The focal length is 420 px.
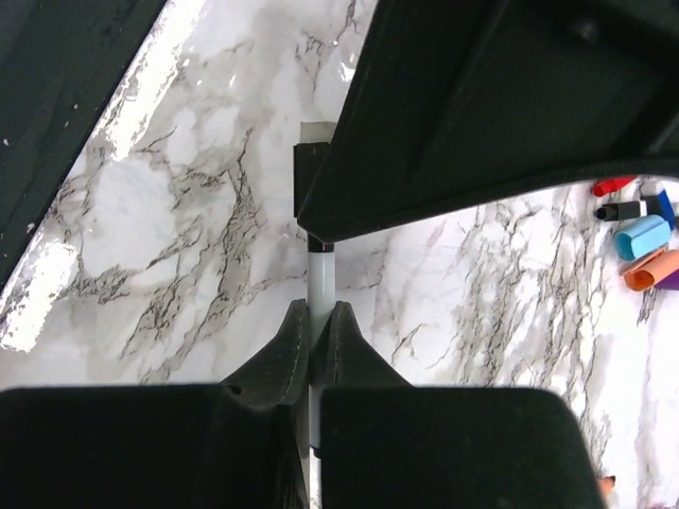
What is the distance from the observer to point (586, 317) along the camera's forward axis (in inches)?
11.69

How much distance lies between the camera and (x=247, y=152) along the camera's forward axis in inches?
8.30

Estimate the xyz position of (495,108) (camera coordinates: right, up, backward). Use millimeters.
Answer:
(33, 32, -90)

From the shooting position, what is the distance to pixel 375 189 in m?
0.11

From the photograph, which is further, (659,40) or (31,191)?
(31,191)

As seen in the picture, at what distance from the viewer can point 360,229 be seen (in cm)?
11.7

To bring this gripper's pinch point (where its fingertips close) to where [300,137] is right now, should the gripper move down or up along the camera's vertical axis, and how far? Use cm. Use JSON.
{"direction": "up", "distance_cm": 5.7}

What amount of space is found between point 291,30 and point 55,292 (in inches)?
6.74

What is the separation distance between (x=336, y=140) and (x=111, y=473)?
0.306 ft

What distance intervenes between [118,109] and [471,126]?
168mm

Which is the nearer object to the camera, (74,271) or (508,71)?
(508,71)

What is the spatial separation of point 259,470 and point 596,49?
0.301ft

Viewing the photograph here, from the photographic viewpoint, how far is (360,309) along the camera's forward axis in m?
0.23

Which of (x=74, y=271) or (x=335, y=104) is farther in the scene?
(x=335, y=104)

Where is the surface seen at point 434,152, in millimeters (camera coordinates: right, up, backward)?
(22, 25, -99)

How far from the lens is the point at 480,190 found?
9.9 centimetres

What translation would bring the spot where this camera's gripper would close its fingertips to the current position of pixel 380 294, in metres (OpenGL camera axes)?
(0.028, -0.002, -0.090)

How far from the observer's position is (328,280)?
0.436ft

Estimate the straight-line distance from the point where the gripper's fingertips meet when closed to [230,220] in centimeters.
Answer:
8.7

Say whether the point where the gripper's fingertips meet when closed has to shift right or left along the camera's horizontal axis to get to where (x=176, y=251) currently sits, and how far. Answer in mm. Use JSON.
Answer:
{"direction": "left", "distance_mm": 74}

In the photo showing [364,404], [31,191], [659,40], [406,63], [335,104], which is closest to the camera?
[364,404]

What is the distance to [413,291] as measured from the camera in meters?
0.25

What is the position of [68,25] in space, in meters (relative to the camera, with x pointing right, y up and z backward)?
(-0.121, 0.102, -0.181)

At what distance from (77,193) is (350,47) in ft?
0.52

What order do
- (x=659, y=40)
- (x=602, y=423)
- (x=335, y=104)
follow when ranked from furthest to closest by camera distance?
(x=602, y=423) > (x=335, y=104) > (x=659, y=40)

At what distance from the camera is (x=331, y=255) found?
0.13 m

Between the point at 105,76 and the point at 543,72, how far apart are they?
18.7 cm
